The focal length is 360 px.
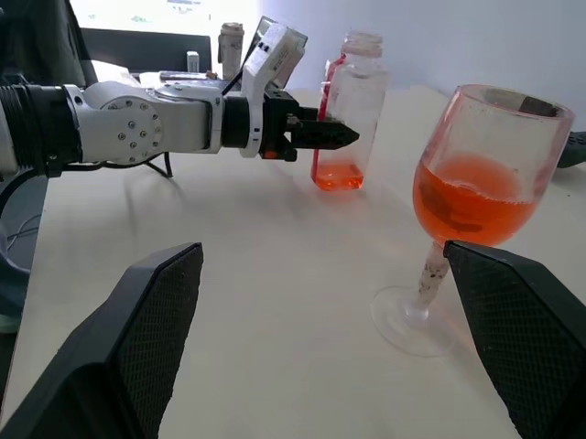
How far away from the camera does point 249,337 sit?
0.848ft

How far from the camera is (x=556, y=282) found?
2.81 inches

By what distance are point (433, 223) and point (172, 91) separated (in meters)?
0.244

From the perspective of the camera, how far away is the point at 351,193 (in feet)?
1.438

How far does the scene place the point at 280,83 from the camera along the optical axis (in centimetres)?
35.2

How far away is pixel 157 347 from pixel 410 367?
0.227 meters

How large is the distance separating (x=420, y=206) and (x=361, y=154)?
0.189 m

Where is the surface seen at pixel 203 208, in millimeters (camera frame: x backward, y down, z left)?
(-380, -15, 88)

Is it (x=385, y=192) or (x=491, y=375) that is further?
(x=385, y=192)

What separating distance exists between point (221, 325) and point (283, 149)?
0.182 m

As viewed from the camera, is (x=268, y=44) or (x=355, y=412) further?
(x=268, y=44)

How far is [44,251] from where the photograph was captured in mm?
309

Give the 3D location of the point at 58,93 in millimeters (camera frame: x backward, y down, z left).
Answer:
(-273, -99, 175)

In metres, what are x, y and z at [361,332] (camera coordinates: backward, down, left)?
(-0.273, 0.082, -0.055)

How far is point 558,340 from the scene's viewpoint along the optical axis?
63 mm

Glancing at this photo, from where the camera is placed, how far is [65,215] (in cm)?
35.0

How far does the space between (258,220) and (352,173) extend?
12.0cm

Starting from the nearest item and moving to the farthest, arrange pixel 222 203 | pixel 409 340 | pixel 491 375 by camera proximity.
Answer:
pixel 491 375 → pixel 409 340 → pixel 222 203

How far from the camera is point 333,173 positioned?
0.401m

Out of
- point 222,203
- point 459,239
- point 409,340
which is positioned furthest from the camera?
point 222,203

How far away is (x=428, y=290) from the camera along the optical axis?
0.813ft

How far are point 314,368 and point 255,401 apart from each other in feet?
0.150

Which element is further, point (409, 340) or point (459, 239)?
point (409, 340)
